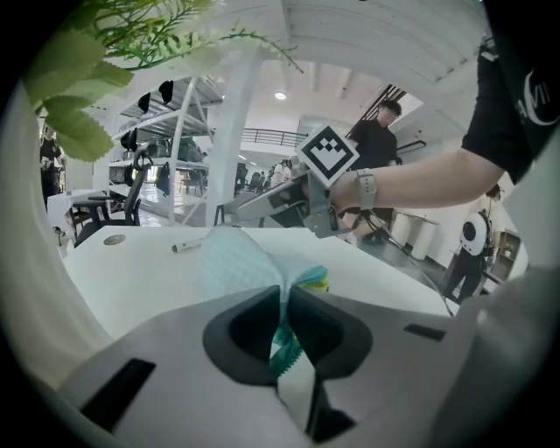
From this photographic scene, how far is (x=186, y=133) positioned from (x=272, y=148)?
226.61 inches

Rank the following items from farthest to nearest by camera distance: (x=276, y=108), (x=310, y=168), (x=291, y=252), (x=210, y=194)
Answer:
(x=276, y=108)
(x=210, y=194)
(x=291, y=252)
(x=310, y=168)

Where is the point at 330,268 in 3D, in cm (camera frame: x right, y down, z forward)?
(11.4, 10.7, 29.5)

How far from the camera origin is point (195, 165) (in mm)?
1146

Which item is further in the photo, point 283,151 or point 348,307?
point 283,151

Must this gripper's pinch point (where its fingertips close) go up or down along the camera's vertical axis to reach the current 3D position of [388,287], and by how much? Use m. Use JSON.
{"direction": "down", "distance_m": 0.098}

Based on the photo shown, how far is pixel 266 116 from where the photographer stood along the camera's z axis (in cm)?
560.9

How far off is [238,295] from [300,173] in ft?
0.518

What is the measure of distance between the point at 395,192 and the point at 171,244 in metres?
0.424

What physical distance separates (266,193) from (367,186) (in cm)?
14.5

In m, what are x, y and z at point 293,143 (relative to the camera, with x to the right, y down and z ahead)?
(0.566, -4.062, 6.158)

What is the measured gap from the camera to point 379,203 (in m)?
0.172

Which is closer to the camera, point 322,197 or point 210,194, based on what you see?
point 322,197

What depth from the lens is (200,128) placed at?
1104 millimetres

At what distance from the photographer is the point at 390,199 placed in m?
0.161

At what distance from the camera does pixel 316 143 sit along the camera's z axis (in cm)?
14.8

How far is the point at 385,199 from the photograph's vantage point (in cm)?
16.4

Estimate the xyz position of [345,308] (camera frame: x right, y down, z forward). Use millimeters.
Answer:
(40, 54, 71)

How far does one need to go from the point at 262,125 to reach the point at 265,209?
7.565m

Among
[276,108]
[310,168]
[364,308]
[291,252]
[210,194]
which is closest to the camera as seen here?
[364,308]

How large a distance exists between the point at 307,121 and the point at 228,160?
660.9 cm

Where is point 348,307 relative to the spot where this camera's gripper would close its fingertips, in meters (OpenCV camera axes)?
(0.034, 0.000, -0.039)

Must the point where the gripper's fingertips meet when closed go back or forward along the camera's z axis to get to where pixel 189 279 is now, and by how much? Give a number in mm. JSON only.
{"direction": "forward", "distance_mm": 62}

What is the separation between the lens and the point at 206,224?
140.8 centimetres

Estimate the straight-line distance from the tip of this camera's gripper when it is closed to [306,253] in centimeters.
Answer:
24.9

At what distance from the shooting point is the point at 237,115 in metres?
1.131

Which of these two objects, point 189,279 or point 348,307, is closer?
point 348,307
